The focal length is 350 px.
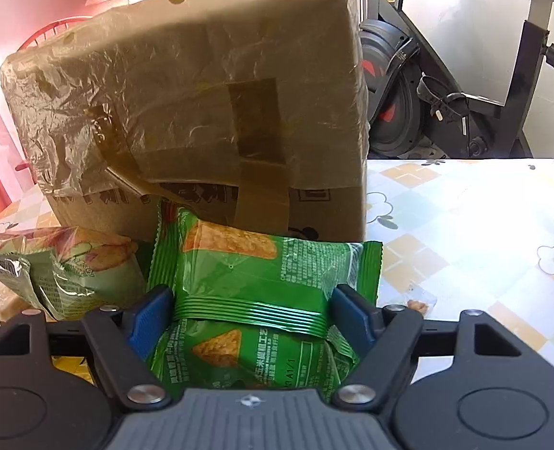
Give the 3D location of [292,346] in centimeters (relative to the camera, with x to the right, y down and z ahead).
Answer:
(0.5, 3.9, 11.1)

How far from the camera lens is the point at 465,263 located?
0.28 metres

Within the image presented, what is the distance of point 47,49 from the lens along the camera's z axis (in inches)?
7.71

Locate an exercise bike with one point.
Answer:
[445,79]

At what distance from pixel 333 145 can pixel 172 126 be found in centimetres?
10.3

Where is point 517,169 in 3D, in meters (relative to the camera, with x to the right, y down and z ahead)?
(0.312, -0.066, 0.382)

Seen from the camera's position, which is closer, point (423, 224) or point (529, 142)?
point (423, 224)

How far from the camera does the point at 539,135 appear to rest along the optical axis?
3.024ft

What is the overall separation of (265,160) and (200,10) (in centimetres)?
10.0

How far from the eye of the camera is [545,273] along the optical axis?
0.24m

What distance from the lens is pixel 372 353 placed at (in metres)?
0.07

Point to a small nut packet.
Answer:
(417, 307)

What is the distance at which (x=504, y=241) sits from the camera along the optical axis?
28.7cm

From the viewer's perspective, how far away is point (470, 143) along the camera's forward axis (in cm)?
88.2

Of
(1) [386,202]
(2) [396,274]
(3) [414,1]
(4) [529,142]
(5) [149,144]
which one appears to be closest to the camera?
(5) [149,144]

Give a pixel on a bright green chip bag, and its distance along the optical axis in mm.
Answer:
[258, 266], 123 mm

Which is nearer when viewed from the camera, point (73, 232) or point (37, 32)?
point (73, 232)

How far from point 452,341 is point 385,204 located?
299mm

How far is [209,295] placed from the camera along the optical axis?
4.53 inches

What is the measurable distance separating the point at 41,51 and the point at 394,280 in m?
0.33
